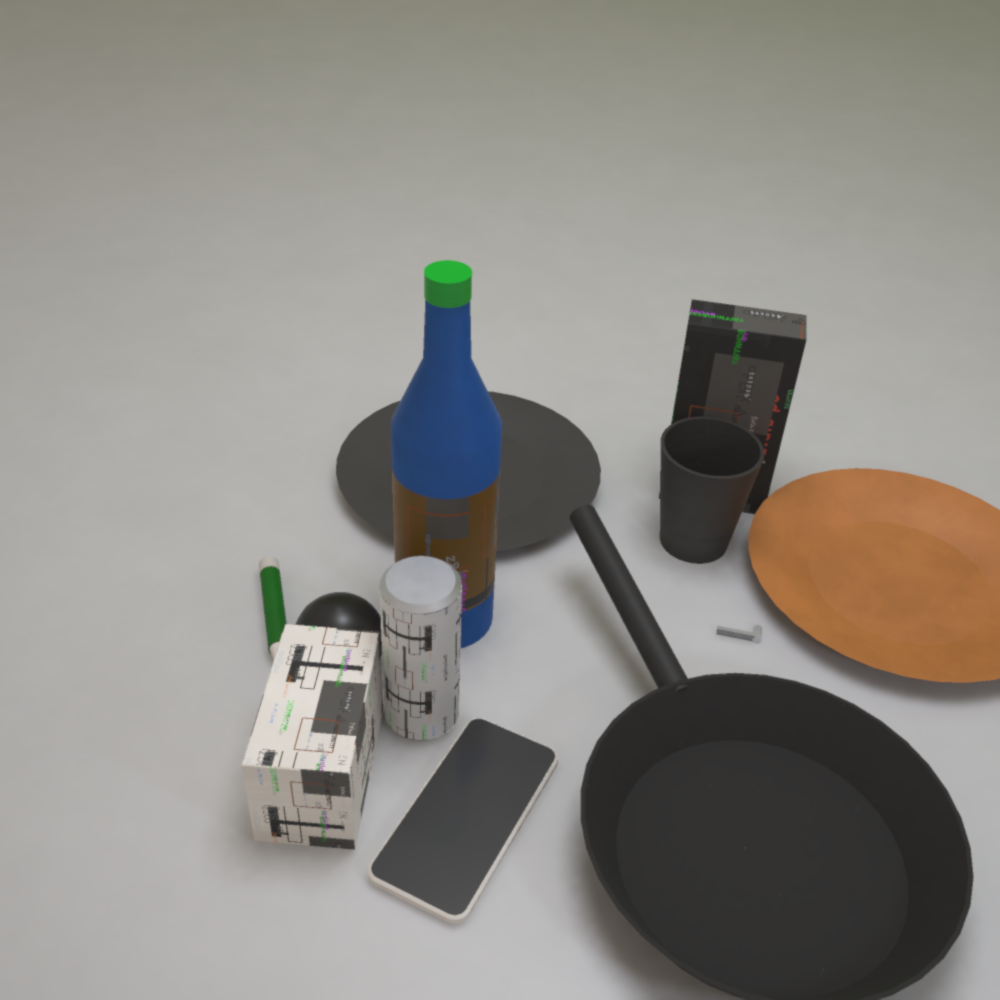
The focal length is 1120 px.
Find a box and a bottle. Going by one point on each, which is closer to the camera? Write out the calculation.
Box: pixel (742, 375), depth ~ 90.8 cm
Bottle: pixel (449, 452), depth ~ 73.4 cm
Compare the depths: 73.4 < 90.8
Closer to the camera: bottle
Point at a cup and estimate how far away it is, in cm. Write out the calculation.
Position in the image: (702, 498)
Edge pixels: (712, 417), (712, 561)
Size in the image = 561 - 417 = 144 px
Actual size ~ 12.0 cm
Depth = focal length * actual size / size in the image = 1120 * 12.0 / 144 = 93.3 cm
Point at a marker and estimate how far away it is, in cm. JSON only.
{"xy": [272, 601], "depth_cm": 86.4}
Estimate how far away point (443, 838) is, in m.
0.716
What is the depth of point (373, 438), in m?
1.038
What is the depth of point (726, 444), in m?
0.934
